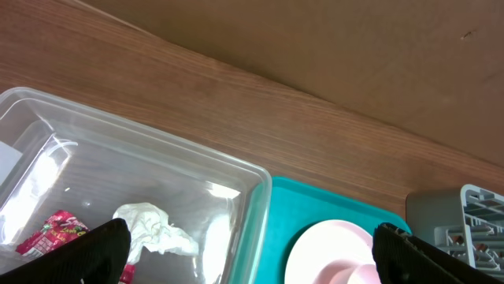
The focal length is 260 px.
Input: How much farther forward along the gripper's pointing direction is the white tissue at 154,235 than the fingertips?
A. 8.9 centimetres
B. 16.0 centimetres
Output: B.
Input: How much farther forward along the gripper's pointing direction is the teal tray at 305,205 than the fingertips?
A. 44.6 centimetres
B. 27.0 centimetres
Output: B.
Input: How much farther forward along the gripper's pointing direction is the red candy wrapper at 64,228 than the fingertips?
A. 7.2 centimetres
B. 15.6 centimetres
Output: B.
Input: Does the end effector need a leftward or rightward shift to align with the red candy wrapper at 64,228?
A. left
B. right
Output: A.
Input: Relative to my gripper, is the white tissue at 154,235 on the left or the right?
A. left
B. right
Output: A.
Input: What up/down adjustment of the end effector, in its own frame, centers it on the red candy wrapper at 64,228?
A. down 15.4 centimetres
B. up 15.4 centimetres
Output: A.
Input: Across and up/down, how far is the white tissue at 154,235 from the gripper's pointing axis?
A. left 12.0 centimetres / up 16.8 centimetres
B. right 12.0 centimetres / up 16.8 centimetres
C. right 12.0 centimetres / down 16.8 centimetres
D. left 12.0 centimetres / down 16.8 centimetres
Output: D.
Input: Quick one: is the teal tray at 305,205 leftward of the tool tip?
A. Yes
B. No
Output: B.
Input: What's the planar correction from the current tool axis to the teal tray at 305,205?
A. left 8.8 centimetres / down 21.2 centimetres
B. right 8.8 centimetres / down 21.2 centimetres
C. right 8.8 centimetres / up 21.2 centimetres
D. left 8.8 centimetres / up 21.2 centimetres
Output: B.
